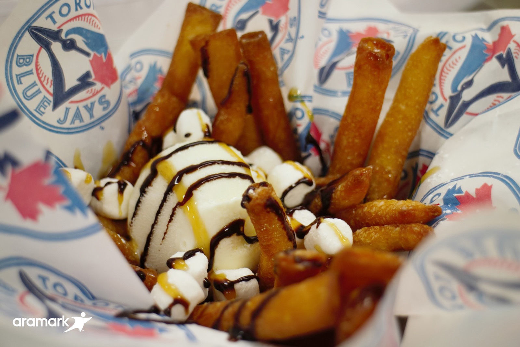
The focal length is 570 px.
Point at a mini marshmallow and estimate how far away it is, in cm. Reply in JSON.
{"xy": [176, 294], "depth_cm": 21.1}
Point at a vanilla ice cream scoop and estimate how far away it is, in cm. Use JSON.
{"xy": [193, 206], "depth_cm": 24.4}
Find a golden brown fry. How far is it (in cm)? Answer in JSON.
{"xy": [167, 95], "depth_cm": 30.2}
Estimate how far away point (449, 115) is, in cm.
27.4
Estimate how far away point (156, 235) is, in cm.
25.3
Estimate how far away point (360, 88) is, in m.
0.263
